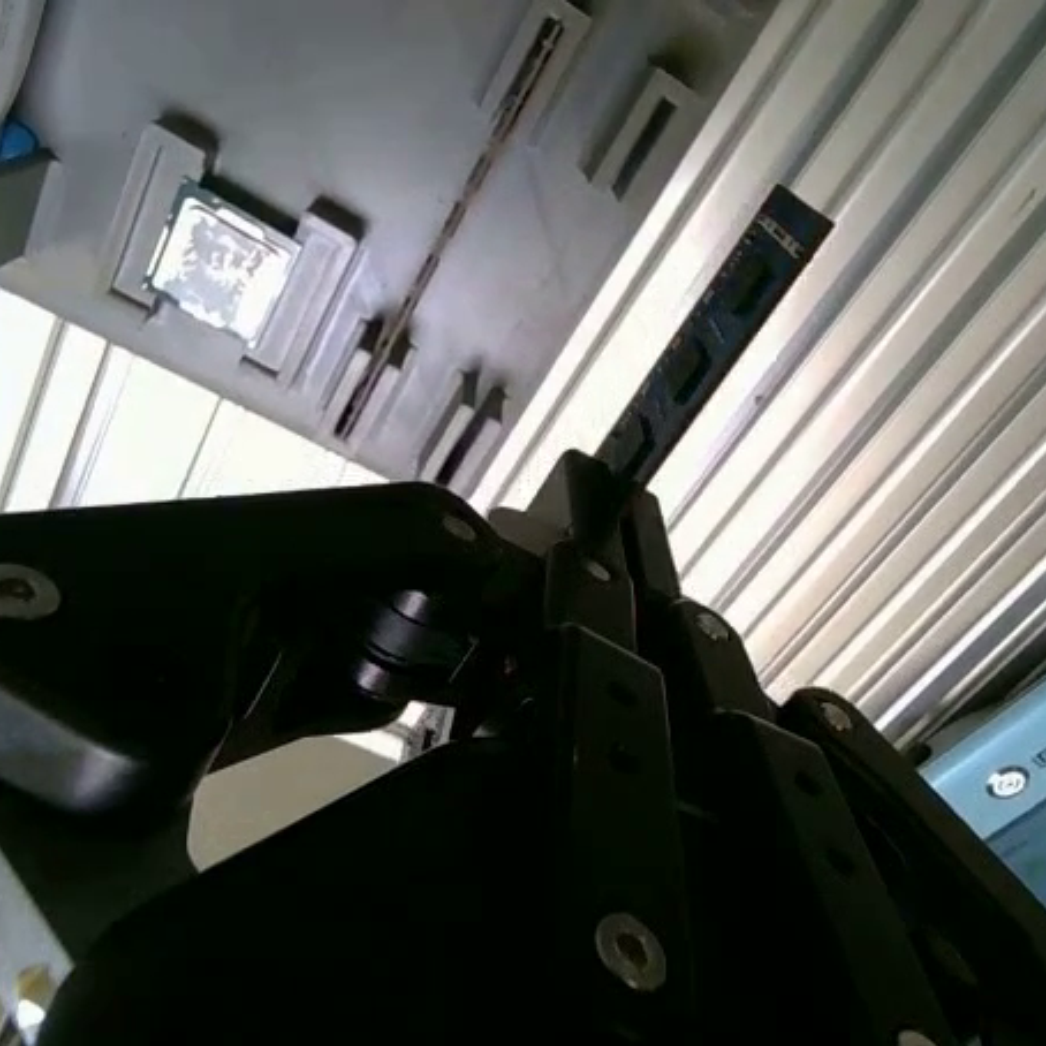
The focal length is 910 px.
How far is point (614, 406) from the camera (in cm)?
31.8
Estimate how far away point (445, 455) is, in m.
0.30
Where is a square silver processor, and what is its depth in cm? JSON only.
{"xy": [220, 266], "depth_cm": 27.1}
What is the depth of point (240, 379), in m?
0.30
